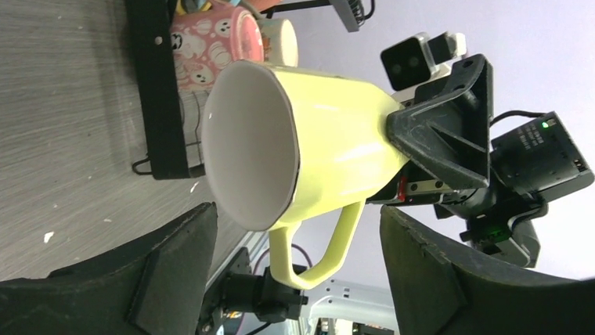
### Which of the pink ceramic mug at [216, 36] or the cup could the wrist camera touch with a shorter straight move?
the cup

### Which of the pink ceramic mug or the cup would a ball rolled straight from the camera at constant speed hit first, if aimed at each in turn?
the cup

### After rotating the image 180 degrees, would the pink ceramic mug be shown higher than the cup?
no

